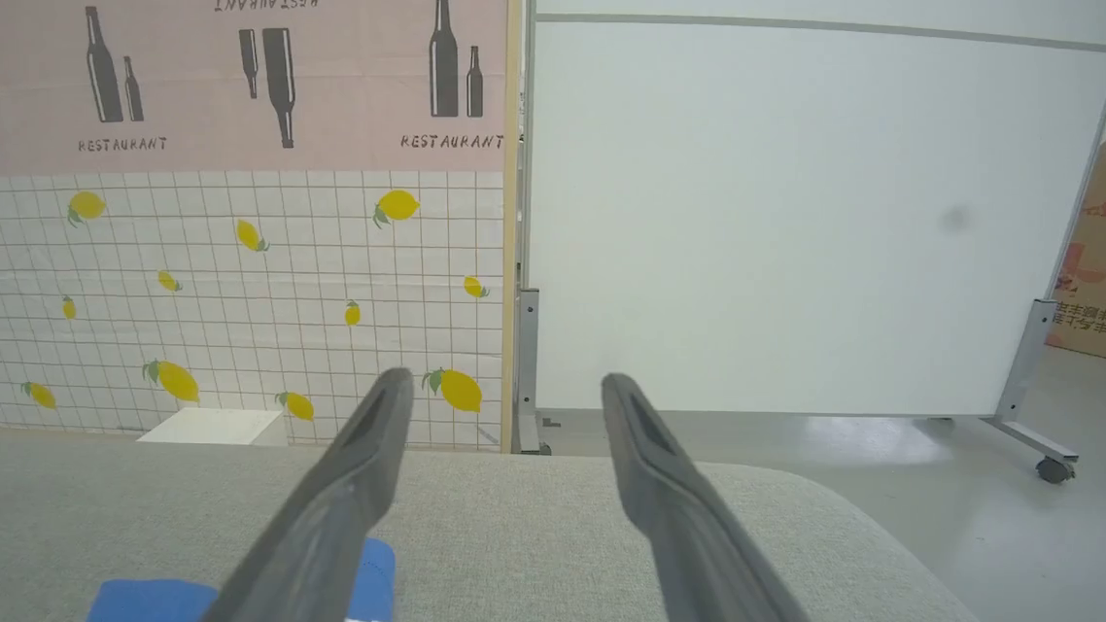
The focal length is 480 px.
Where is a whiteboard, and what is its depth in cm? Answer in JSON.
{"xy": [807, 183], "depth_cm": 96.9}
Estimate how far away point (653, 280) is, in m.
1.047
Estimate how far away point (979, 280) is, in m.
1.008
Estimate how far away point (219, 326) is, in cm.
95.0
